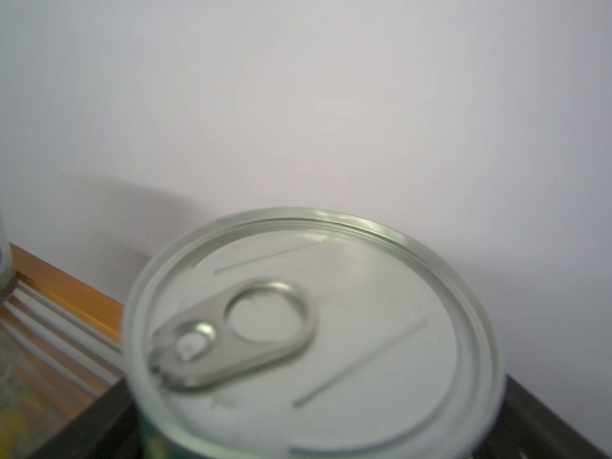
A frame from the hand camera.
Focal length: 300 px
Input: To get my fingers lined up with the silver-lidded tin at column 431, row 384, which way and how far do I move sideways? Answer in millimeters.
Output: 31 to the right
